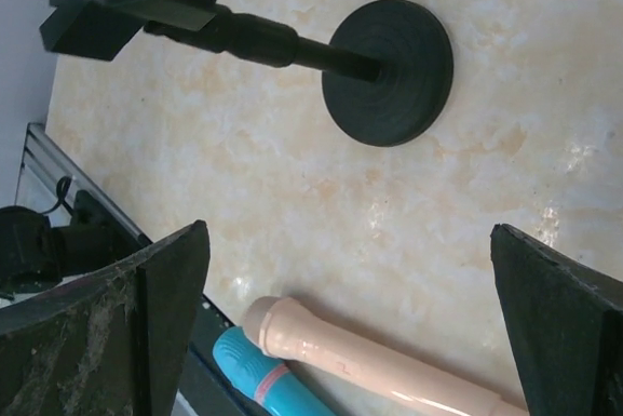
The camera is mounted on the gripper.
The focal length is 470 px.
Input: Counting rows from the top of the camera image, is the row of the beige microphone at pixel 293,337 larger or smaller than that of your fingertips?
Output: larger
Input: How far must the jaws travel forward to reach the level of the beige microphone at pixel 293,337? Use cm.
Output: 5.5
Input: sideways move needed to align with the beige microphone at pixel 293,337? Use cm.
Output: left by 5.0
